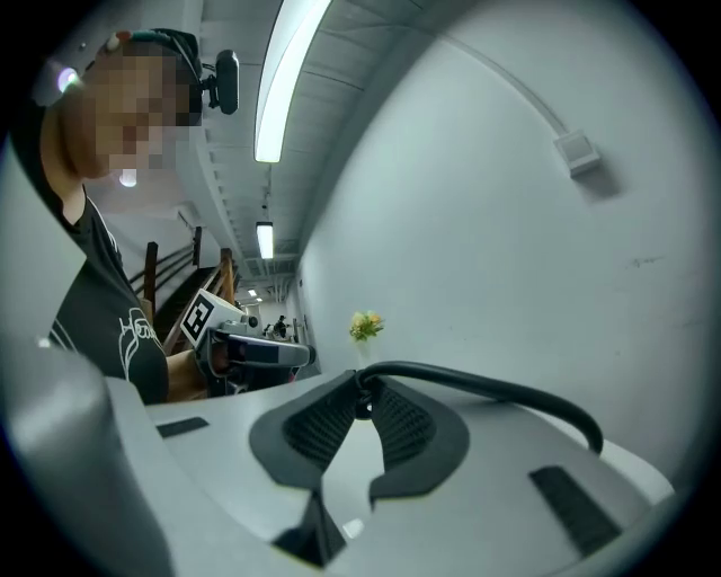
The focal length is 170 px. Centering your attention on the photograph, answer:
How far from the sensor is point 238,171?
1.337 m

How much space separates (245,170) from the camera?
1362mm

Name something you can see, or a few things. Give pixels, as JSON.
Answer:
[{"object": "cord", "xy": [496, 391]}]

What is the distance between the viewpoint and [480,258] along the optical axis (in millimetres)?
459

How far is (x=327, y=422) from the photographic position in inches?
2.94

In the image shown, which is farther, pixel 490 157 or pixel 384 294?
pixel 384 294

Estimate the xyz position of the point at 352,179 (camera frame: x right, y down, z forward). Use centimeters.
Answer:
(-6.9, -79.2, 111.9)

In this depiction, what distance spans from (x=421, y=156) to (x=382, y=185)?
291 mm

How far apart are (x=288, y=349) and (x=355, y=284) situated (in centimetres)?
105.9

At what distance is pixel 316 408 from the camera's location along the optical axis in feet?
0.224

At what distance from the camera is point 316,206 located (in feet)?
6.505

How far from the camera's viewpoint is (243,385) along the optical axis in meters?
0.180

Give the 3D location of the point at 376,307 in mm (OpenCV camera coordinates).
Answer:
(92, 116, 1012)

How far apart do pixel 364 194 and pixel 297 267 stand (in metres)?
2.917

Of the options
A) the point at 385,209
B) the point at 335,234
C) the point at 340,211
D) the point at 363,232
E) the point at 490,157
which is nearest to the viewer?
the point at 490,157

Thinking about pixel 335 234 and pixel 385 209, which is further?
pixel 335 234

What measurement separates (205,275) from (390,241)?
17.189ft

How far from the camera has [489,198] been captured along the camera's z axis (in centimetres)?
39.8
